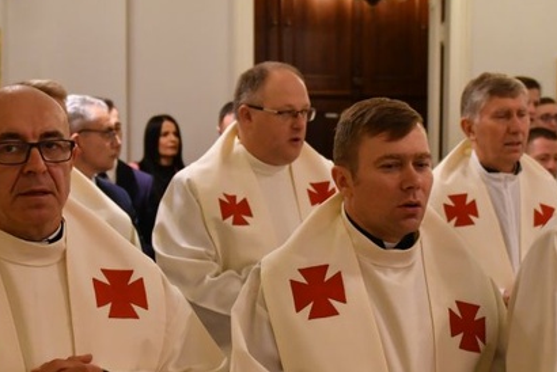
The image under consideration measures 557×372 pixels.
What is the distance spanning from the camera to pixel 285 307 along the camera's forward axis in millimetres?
2589

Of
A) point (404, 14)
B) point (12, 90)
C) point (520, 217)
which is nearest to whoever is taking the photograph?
point (12, 90)

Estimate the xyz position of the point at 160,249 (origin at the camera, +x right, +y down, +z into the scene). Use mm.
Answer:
(-496, 268, 4205)

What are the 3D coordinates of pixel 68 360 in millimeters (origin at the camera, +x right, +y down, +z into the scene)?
(-477, 399, 2276)

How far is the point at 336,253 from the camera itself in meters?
2.64

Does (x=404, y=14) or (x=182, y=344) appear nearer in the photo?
(x=182, y=344)

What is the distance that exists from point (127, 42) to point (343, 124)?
21.4 feet

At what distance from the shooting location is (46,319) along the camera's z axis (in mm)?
2465

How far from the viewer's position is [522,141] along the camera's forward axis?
4.36 m

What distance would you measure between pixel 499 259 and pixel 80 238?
2.24 metres

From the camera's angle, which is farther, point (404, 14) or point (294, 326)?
point (404, 14)

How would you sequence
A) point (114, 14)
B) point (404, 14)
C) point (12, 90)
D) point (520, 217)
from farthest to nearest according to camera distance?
point (404, 14) > point (114, 14) > point (520, 217) > point (12, 90)

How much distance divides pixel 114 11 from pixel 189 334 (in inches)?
256

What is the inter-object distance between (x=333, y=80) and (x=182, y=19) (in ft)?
10.9

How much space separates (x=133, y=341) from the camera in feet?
8.30

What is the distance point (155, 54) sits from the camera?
9019mm

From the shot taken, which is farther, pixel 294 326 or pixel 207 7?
pixel 207 7

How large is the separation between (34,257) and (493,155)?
247 centimetres

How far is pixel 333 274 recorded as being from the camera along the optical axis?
2.61 metres

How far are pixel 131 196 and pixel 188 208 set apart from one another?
2.47 meters

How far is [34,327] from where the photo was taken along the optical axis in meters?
2.44

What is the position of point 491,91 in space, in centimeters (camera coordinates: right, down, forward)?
(94, -42, 427)

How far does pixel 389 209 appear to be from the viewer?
2.55 metres
